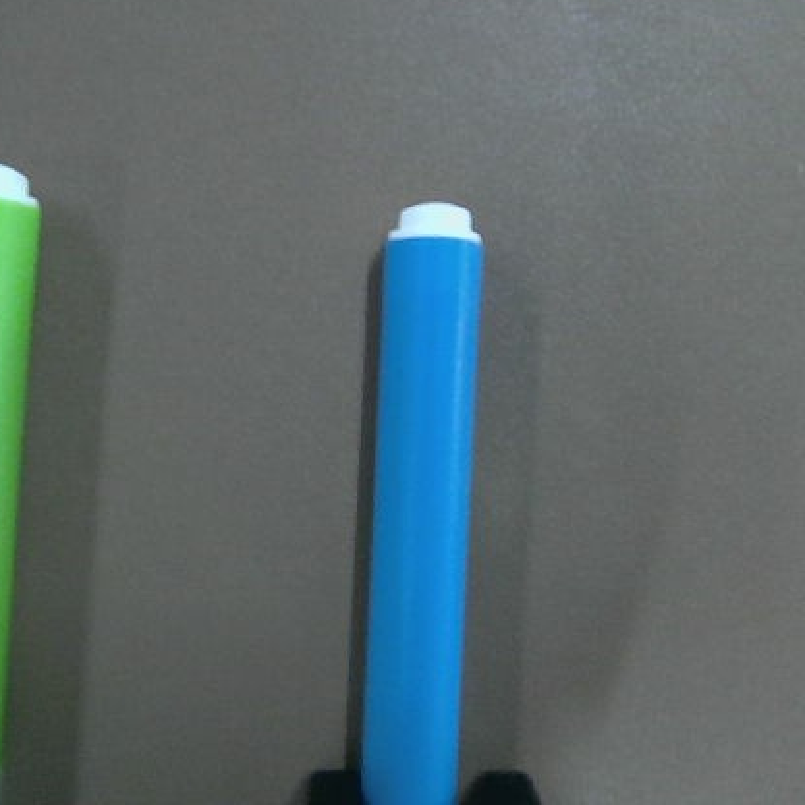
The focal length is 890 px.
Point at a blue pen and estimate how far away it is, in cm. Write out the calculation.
Position in the image: (433, 253)
Endpoints: (375, 502), (467, 506)
Apparent size = sqrt((467 - 375)^2 + (506 - 502)^2) = 92 px
Actual size ≈ 1.5 cm
Depth = focal length * actual size / apparent size = 890 * 1.5 / 92 = 14.5 cm
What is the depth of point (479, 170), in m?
0.153
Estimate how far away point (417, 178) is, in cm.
15.3
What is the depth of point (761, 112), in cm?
15.4
